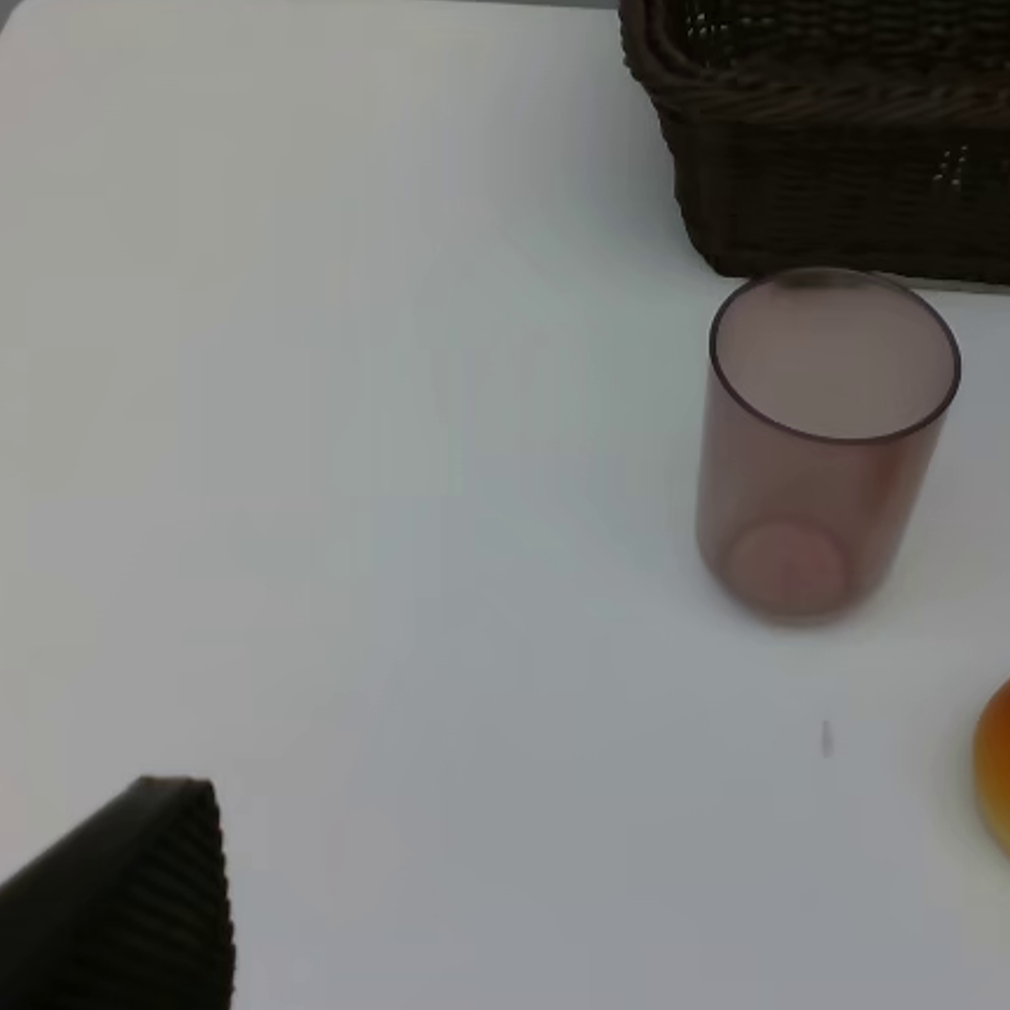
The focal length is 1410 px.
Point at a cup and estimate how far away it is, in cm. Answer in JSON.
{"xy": [836, 367], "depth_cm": 43.5}
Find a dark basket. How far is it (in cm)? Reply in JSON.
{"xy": [845, 61], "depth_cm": 65.0}
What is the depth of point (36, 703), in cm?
42.8
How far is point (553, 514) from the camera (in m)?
0.483
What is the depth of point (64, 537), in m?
0.468
